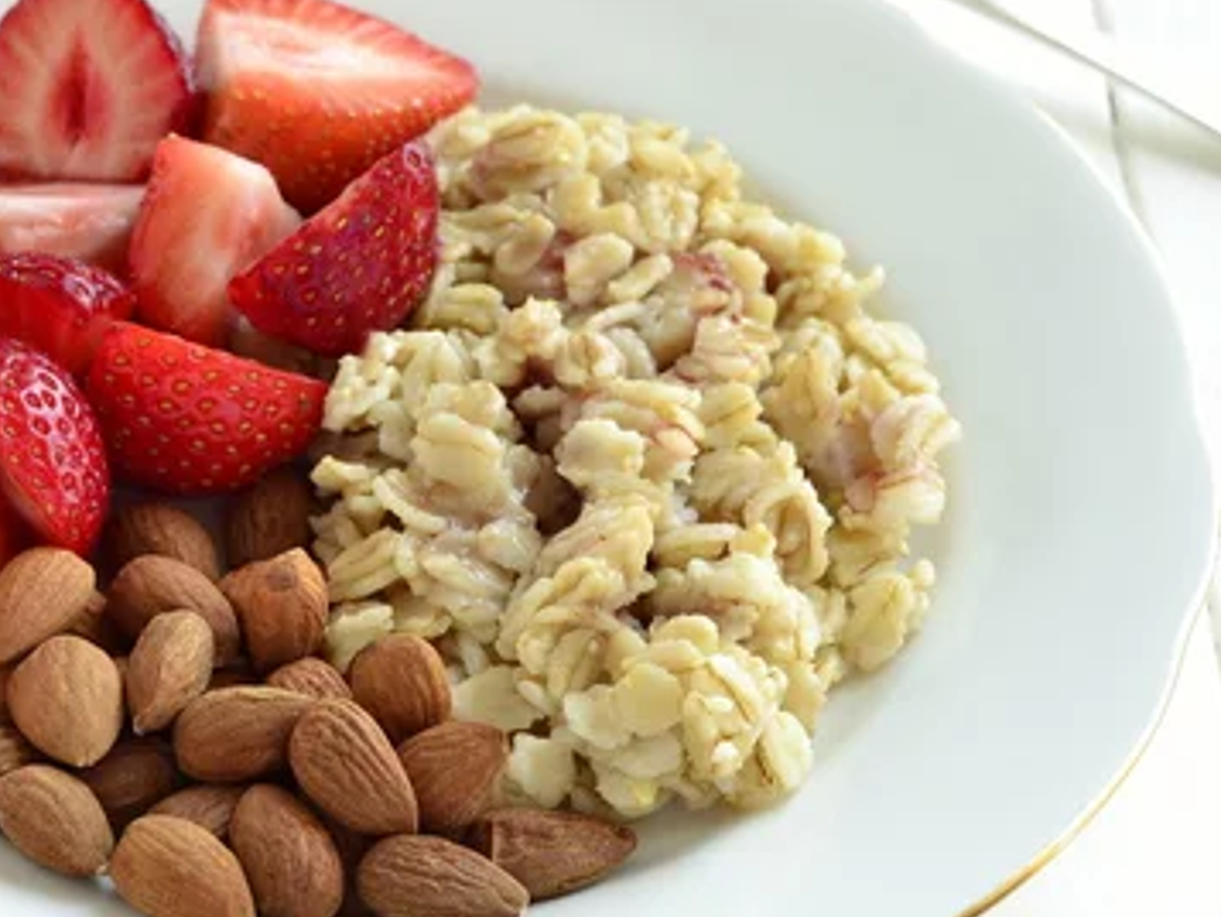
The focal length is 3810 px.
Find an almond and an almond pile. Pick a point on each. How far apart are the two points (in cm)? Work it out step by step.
Almond: pixel (552, 846), depth ≈ 51.9 cm
Almond pile: pixel (213, 737), depth ≈ 52.4 cm
Difference in the image plane ≈ 4.9 cm
Depth difference = 52.4 - 51.9 = 0.5 cm
Total distance = √(difference in the image plane² + depth difference²) = √(4.9² + 0.5²) = 4.9 cm
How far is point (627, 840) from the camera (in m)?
0.53
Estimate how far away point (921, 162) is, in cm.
62.1
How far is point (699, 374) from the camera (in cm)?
57.5
